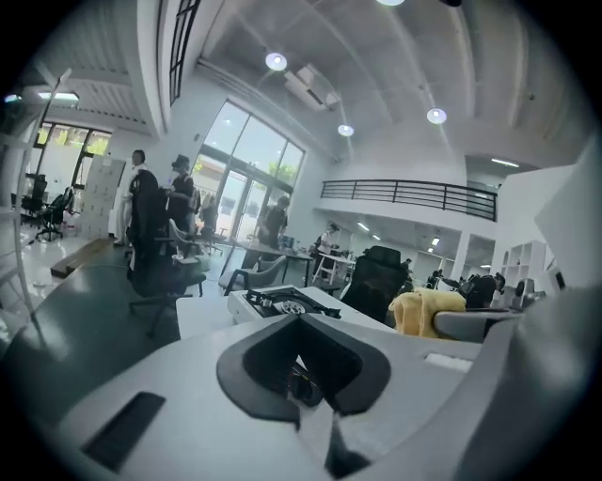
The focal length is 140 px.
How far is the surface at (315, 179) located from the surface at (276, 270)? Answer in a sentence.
My estimate is 17.7 ft.

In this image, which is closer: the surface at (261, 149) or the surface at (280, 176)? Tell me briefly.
The surface at (261, 149), I think.

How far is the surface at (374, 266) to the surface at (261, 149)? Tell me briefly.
approx 16.1 ft

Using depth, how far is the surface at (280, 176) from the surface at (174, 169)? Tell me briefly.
11.2 ft

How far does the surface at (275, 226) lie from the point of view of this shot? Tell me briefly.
Estimated at 7.7 ft.

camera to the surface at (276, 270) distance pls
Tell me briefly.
Maybe 4.0 ft.

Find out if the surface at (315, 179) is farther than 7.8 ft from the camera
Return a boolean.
true

